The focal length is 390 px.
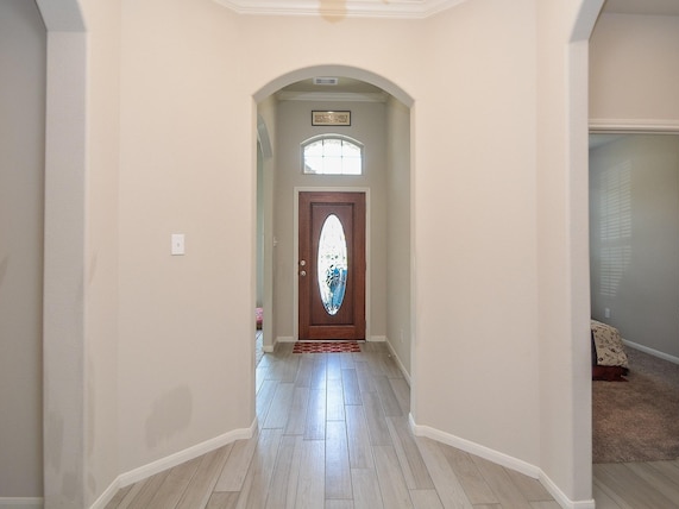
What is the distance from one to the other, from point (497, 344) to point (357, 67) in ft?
6.39

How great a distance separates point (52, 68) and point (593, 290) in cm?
678

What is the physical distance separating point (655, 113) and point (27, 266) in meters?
3.45

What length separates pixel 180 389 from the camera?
223 centimetres

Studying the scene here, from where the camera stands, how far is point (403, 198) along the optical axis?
3.87m

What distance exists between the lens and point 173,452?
219cm

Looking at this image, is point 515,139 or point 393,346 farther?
point 393,346

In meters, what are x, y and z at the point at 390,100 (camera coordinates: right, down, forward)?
(0.62, -1.89, 4.83)

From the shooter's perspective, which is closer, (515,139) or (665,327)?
(515,139)

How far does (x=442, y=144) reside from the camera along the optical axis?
99.0 inches

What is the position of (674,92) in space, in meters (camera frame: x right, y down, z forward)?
(1.97, -0.95, 2.35)

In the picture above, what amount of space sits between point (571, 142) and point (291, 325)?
4.08 metres

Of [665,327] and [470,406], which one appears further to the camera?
[665,327]

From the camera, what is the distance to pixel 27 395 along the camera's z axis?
1.77 m

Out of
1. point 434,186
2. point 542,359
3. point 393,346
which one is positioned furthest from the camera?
point 393,346

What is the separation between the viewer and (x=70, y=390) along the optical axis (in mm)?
1712

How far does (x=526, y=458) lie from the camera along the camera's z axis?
216cm

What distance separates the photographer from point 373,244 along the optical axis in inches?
209

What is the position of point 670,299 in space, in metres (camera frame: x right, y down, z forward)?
(3.84, 0.52, 4.65)

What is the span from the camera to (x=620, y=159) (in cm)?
542

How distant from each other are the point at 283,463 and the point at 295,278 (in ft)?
10.3

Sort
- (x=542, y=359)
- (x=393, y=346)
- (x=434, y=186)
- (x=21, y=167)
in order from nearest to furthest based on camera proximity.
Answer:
(x=21, y=167), (x=542, y=359), (x=434, y=186), (x=393, y=346)

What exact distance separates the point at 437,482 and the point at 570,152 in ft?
5.81
